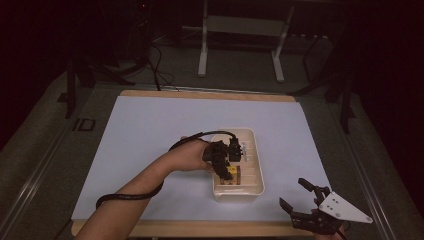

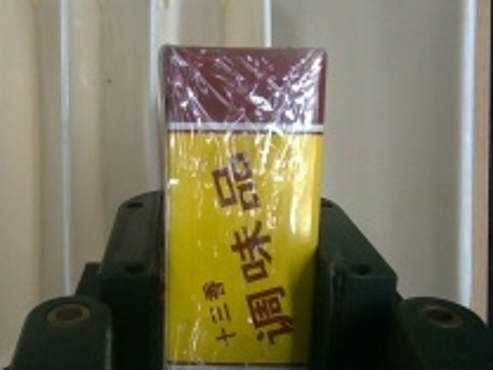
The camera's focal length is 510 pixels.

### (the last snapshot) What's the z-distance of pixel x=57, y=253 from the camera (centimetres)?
17.7

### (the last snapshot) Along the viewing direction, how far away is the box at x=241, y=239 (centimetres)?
7.7

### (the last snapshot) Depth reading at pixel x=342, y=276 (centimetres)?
7.3

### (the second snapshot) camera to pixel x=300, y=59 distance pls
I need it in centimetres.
8.1

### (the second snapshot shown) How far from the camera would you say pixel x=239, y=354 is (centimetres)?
7.8

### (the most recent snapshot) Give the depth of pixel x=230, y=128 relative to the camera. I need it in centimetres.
7.7

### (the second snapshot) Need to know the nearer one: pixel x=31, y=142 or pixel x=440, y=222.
pixel x=440, y=222

